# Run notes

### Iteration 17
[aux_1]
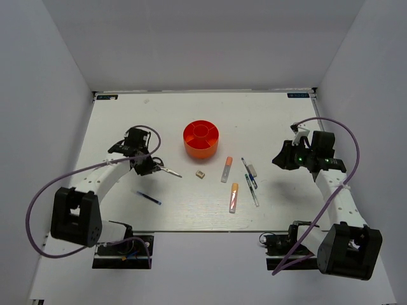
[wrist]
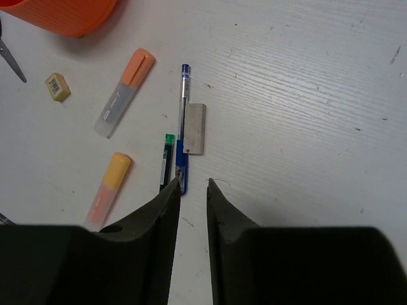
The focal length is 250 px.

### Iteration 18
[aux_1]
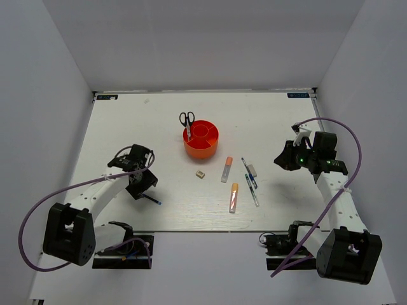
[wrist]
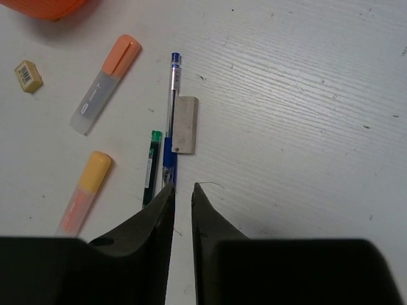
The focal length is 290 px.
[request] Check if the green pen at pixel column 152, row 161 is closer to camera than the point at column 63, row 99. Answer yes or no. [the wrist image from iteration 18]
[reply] yes
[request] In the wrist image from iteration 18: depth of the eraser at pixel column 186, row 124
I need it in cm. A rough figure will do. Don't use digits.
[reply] twenty-eight centimetres
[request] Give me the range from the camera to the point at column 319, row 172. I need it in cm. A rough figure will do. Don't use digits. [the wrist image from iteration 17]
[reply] twenty-four centimetres
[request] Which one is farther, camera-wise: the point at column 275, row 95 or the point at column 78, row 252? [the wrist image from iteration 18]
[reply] the point at column 275, row 95
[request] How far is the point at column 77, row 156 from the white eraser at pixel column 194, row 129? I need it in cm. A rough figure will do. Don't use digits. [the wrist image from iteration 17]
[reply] eighteen centimetres
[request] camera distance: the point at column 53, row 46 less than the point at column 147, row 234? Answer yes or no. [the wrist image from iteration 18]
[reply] no
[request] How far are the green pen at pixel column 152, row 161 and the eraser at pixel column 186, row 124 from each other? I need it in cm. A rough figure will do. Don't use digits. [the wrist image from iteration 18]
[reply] five centimetres
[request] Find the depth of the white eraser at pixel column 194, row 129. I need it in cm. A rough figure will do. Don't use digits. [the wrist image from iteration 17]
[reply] twenty-seven centimetres
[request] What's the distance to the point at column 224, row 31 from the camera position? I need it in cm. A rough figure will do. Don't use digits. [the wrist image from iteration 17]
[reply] twenty-six centimetres
